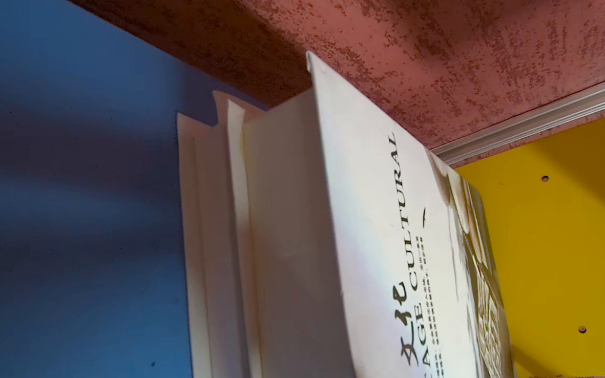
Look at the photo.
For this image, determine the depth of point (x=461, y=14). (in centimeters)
31.0
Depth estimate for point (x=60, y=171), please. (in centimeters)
12.7
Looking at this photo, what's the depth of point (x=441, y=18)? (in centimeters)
31.4
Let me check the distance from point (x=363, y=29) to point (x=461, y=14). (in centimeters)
9.1
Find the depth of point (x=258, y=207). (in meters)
0.120
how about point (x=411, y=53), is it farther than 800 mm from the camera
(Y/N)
N
